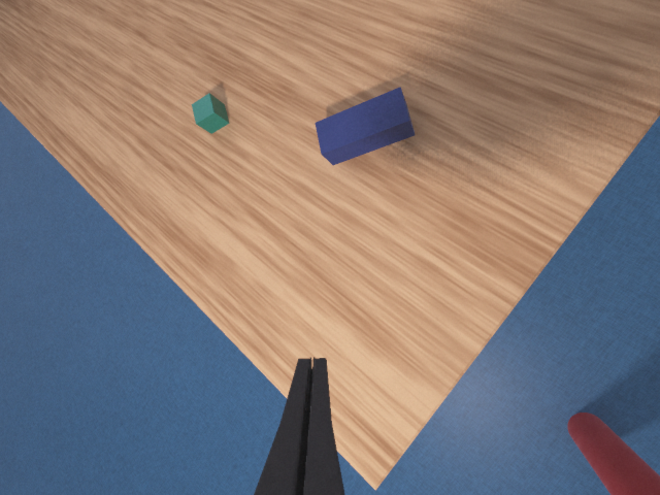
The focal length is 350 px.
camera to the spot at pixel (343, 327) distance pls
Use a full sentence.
In camera coordinates, the spot at pixel (343, 327) has a depth of 30.1 centimeters.
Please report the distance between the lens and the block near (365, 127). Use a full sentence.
The depth of the block near (365, 127) is 29.0 centimeters.
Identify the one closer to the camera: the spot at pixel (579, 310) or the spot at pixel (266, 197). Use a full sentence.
In the comparison between the spot at pixel (579, 310) and the spot at pixel (266, 197), the closer to the camera is the spot at pixel (266, 197).
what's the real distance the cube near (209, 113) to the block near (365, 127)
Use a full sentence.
The block near (365, 127) lies at a distance from the cube near (209, 113) of about 17.2 centimeters.
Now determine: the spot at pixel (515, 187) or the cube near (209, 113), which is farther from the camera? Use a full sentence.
Of the spot at pixel (515, 187) and the cube near (209, 113), the more remote from the camera is the cube near (209, 113).
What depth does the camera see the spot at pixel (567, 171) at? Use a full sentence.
Seen from the camera, the spot at pixel (567, 171) lies at a depth of 25.4 centimeters.
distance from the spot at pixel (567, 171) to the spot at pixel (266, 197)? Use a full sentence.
Measured in 3D, the distance from the spot at pixel (567, 171) to the spot at pixel (266, 197) is 25.2 centimeters.
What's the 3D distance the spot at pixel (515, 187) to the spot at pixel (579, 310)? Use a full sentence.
The 3D distance between the spot at pixel (515, 187) and the spot at pixel (579, 310) comes to 94.7 centimeters.
